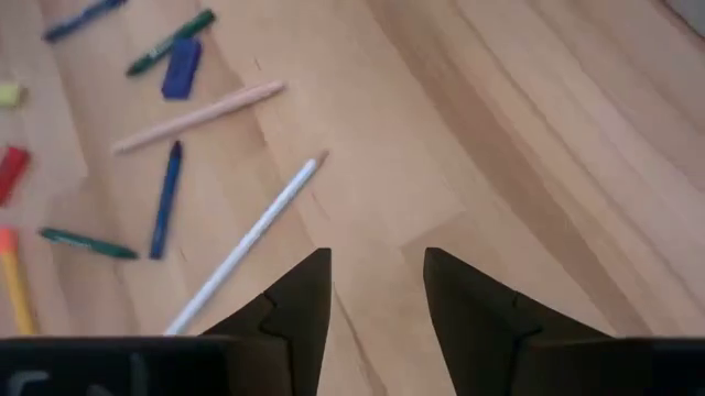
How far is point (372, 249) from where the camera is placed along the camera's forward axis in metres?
0.220

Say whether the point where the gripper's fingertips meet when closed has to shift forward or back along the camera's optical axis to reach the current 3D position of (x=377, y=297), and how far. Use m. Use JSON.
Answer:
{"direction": "forward", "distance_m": 0.104}

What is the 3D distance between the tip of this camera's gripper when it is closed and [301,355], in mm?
50

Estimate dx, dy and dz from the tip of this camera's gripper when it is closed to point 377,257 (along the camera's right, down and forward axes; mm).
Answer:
(6, 17, 109)

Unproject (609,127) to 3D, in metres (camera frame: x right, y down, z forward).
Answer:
(0.153, -0.043, 0.207)

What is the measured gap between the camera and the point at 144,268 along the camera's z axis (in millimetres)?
250

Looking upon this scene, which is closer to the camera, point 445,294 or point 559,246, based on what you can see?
point 445,294

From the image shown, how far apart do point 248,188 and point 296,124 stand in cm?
5.6

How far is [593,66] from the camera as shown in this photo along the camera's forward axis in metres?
0.217

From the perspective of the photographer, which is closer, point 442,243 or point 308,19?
point 442,243

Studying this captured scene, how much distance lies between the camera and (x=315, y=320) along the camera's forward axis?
7.5 cm

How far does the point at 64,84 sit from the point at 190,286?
0.736ft

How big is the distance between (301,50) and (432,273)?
22.0cm

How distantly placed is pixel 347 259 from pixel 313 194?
1.92 inches

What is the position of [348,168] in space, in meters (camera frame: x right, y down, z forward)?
(-0.001, -0.021, 0.235)

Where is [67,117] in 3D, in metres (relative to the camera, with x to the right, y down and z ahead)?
(-0.239, -0.071, 0.298)

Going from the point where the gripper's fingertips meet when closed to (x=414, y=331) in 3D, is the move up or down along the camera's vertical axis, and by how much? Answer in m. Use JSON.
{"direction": "down", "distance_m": 0.057}

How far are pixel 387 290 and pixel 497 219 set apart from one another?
0.255 ft

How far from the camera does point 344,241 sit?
8.86 inches

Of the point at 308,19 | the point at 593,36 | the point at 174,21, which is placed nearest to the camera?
the point at 593,36

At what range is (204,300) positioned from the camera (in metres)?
0.234

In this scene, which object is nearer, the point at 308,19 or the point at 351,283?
the point at 351,283

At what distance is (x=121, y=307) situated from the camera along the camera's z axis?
24.7 cm

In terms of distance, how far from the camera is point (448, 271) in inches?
3.45

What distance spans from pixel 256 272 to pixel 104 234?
128 mm

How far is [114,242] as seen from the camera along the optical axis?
0.260 metres

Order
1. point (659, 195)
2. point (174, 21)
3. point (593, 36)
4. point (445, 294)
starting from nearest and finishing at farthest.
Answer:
point (445, 294) < point (659, 195) < point (593, 36) < point (174, 21)
